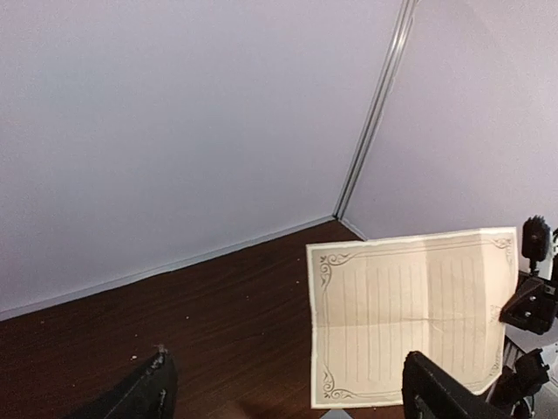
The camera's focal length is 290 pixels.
Q1. checking depth order, pixel [72, 82] or pixel [241, 347] nearer the camera? Answer in JSON.
A1. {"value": "pixel [72, 82]"}

Q2. Tell me how far into the scene pixel [394, 61] sits, measured from the camera. I need it in mm. Answer in JSON.
A2. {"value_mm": 759}

Q3. How far is pixel [329, 370] from me, looking through this camera? I need it in mm. Answer in JSON.
A3. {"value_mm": 268}

